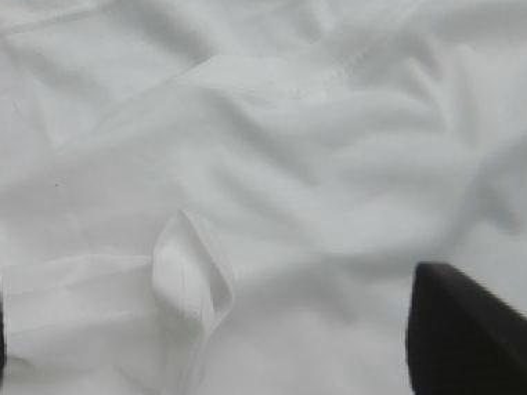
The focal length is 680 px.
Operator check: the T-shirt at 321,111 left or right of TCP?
Right
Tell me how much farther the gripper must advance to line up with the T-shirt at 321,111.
25 cm
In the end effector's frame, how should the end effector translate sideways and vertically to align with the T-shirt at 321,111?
Right by 6 cm; down by 5 cm
